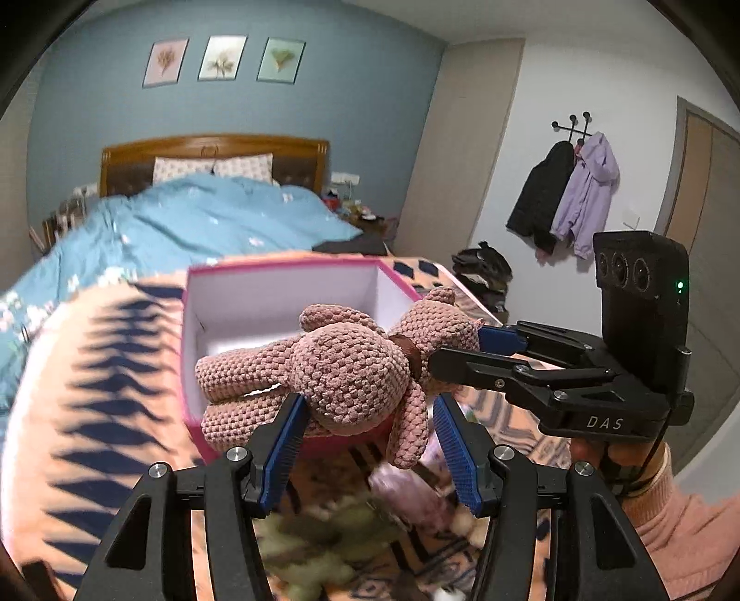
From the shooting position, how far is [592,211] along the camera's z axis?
98.9 cm

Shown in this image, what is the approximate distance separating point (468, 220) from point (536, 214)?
55.4 centimetres

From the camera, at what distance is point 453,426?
0.091 metres

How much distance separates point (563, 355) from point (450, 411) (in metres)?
0.131

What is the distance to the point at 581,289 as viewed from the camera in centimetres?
118.6

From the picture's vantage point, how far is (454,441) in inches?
3.41

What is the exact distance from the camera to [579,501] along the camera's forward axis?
51 mm

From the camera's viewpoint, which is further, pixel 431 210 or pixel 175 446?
pixel 431 210

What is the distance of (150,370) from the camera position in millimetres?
262

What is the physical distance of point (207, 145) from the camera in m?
1.294

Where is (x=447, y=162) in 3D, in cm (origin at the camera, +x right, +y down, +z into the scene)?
(53.3, -118.2, 175.5)

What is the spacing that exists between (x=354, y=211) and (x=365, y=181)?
293 mm

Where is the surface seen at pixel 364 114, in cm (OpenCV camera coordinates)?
(-5.3, -152.4, 164.2)

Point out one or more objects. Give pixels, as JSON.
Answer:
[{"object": "fuzzy pink sleeve", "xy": [680, 522]}]

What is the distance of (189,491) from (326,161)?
6.849 feet

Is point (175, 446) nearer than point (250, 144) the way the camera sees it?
Yes

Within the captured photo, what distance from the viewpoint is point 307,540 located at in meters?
0.166

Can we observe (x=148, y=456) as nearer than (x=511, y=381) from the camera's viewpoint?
No
